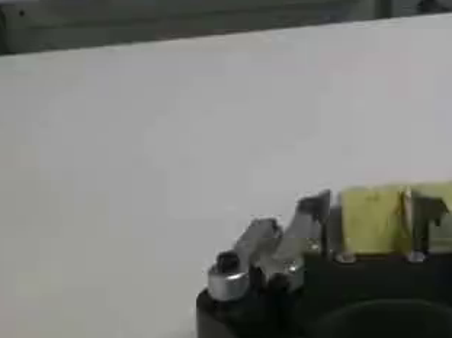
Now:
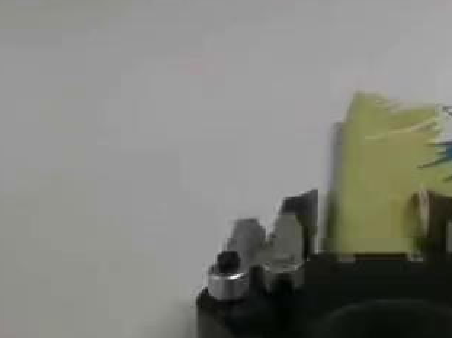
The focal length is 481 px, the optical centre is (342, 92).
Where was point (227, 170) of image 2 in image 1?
out of view
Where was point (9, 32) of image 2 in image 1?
out of view
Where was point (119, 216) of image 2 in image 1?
out of view
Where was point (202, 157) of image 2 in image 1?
out of view
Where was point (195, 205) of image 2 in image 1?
out of view
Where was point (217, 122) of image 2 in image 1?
out of view
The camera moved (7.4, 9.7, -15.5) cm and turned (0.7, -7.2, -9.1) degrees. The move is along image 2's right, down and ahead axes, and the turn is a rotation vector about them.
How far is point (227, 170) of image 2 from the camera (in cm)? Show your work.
In image 1: out of view, so can't triangulate
Depth ≈ 24.9 cm
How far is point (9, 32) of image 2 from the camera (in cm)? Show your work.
In image 1: out of view, so can't triangulate
Depth ≈ 36.5 cm
